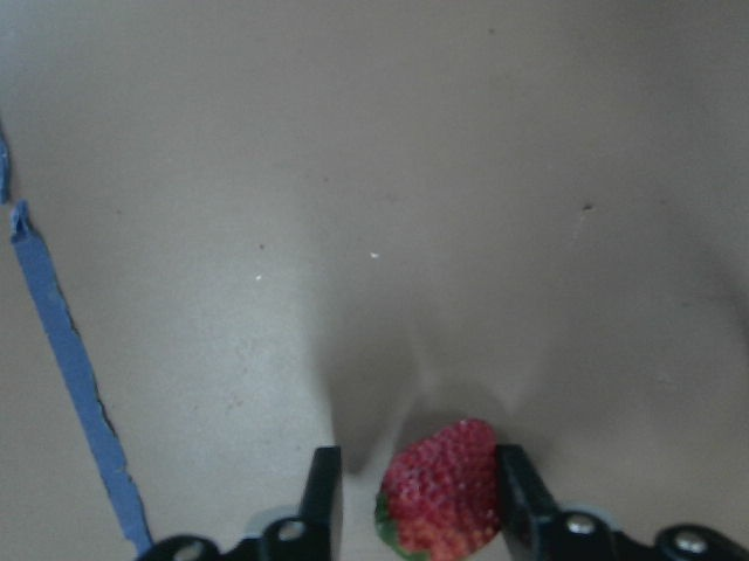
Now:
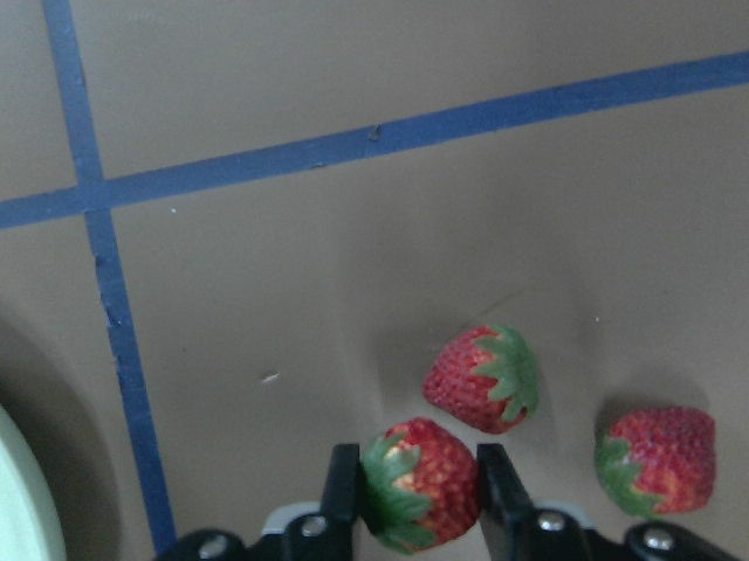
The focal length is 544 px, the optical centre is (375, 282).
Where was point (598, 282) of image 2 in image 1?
out of view
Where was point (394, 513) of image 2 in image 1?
moved
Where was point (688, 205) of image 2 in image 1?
out of view
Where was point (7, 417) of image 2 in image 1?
out of view
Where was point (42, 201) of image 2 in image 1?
out of view
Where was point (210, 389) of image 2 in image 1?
out of view
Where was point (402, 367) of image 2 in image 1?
out of view
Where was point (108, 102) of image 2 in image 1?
out of view
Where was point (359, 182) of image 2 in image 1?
out of view
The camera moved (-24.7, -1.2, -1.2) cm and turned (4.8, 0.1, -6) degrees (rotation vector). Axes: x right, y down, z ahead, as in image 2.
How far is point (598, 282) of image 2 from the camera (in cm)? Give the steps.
In image 1: out of view, so can't triangulate
Depth ≈ 17.5 cm
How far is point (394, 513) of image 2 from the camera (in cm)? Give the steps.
In image 1: it moved, so can't triangulate
Depth ≈ 13.5 cm
